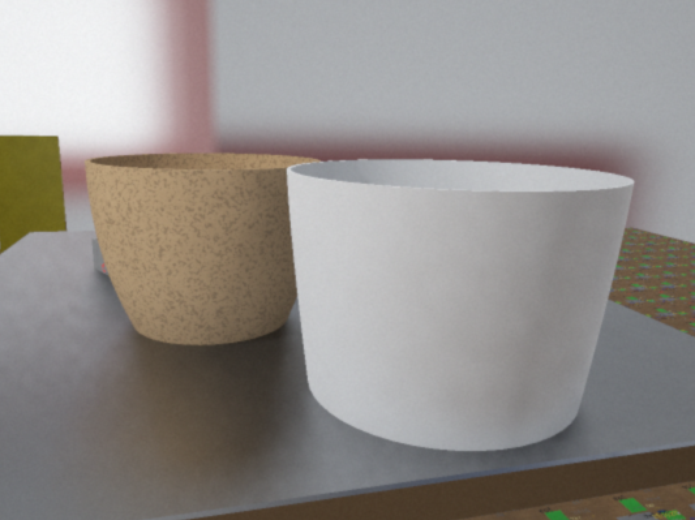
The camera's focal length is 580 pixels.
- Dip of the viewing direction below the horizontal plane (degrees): 14
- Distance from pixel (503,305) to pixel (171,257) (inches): 10.5
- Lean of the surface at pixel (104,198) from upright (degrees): 4
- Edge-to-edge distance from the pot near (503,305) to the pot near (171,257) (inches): 0.8
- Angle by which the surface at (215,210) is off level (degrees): 86
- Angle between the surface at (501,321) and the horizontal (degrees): 84
